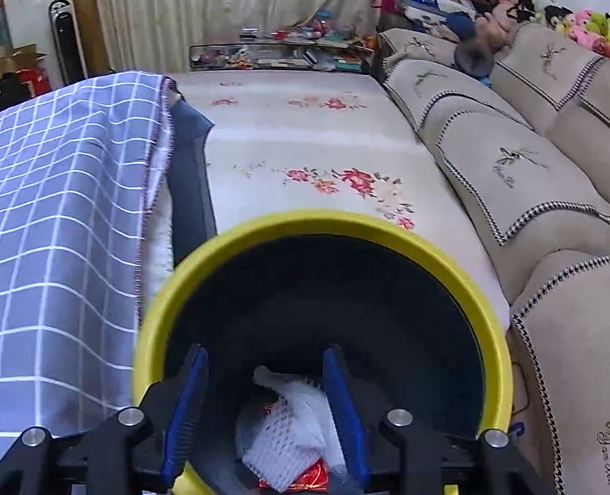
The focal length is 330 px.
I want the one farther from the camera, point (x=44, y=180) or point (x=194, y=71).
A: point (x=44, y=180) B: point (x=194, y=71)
B
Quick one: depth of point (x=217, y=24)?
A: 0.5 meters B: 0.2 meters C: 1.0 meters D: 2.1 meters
D
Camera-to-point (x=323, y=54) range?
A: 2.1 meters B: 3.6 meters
A
